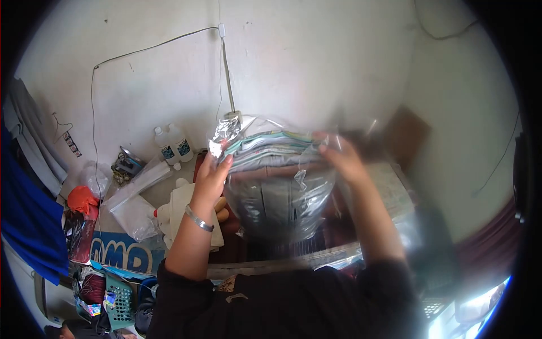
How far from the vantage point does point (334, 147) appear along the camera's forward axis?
0.311 m

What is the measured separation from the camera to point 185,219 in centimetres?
31.0

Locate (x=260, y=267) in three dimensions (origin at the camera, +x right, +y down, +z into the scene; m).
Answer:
(-0.002, 0.306, 0.531)

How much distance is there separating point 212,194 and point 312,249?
0.412m

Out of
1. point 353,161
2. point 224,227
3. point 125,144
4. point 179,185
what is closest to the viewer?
point 353,161

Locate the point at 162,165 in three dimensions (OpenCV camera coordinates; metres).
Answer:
(-0.548, -0.062, 0.854)

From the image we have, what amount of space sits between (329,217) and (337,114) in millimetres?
525

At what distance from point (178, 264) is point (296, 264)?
0.387 meters

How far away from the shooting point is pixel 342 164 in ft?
0.971

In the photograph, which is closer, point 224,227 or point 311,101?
point 224,227

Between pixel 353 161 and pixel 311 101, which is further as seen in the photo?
pixel 311 101

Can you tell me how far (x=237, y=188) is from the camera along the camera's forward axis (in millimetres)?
320

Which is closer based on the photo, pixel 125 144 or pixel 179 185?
pixel 179 185

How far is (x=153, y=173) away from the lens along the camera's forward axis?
813 mm

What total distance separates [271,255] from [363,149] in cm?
71.3

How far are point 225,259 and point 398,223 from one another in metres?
0.625

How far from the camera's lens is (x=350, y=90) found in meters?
0.727

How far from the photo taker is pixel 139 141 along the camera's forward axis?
0.773 meters

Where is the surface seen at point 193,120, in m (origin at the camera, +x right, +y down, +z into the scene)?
(-0.322, -0.269, 0.750)

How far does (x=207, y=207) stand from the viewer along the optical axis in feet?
1.019

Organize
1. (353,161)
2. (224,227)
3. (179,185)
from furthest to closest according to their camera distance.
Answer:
(179,185), (224,227), (353,161)

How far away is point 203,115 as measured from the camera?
2.466 feet

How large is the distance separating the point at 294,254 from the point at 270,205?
0.308m
